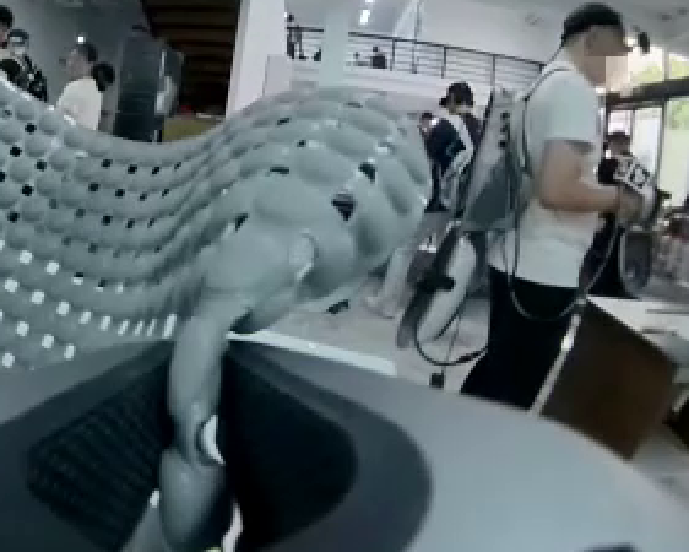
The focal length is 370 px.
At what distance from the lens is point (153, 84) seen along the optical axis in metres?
2.816

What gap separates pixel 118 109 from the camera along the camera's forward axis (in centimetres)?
287.9

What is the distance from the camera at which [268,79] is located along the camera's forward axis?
3909mm

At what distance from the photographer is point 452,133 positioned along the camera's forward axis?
6.922 ft

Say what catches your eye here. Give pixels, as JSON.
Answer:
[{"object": "mat", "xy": [6, 199]}]

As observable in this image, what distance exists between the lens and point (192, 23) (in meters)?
3.074
